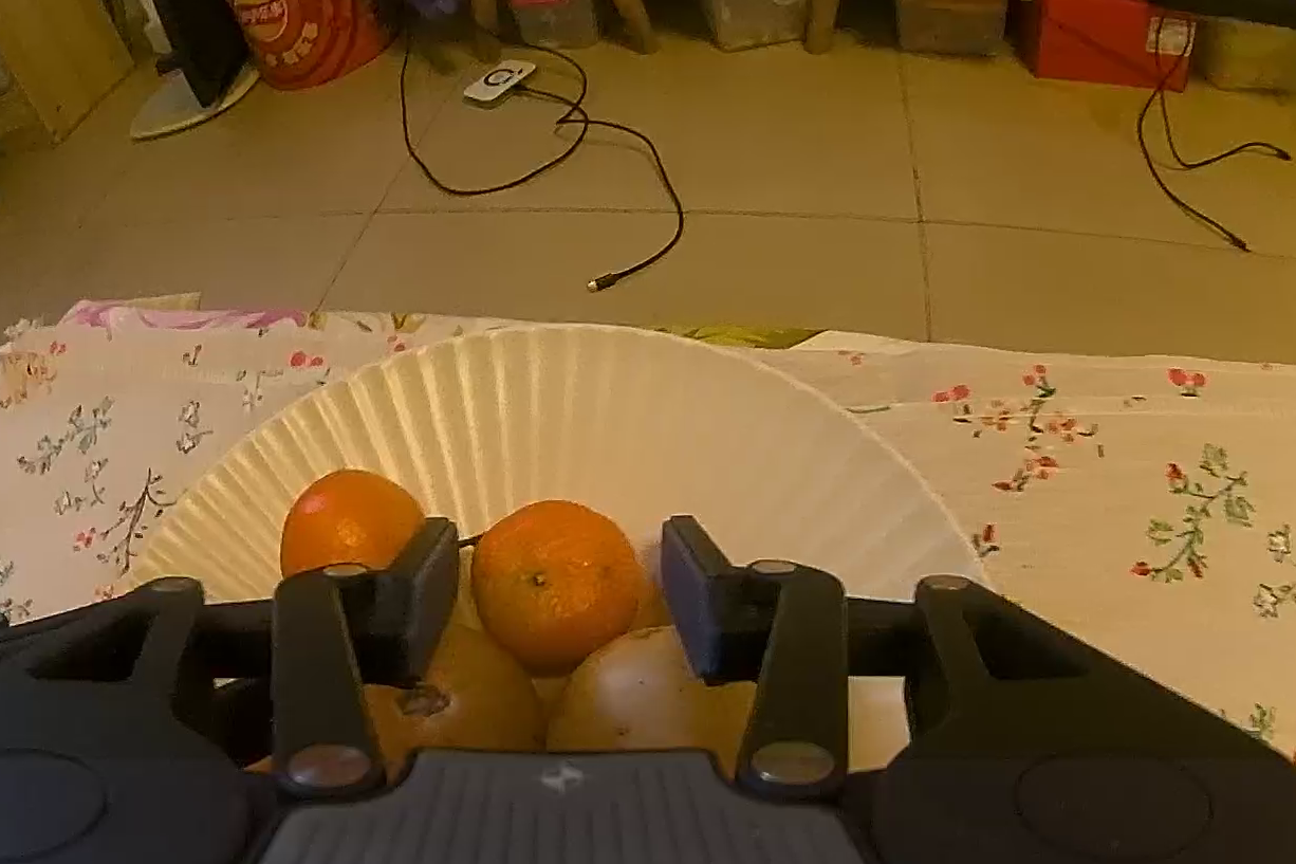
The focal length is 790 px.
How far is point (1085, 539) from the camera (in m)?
0.167
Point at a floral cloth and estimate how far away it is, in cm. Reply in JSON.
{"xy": [1214, 524], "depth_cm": 15.6}
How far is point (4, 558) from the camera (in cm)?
24.1
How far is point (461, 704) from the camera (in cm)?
14.3
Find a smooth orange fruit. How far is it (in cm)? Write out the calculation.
Pixel: (556, 576)
Endpoints: (486, 629), (622, 533)
Span in pixels = √((622 − 486)² + (629 − 533)²) = 166 px
True span ≈ 3.6 cm
Depth = focal length × true span ÷ span in pixels = 790 × 3.6 ÷ 166 = 17.1 cm
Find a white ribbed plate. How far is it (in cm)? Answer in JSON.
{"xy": [645, 428], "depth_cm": 18.9}
